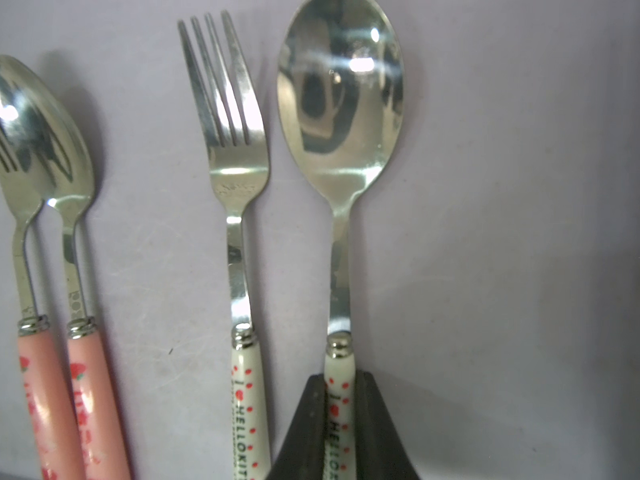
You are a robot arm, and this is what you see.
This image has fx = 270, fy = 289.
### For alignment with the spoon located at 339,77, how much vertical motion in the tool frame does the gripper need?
Around 9.1 centimeters up, I think.

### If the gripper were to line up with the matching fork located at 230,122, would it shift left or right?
Going by the photo, left.

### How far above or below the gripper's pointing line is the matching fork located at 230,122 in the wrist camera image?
Moving 7.9 centimeters up aligns it.

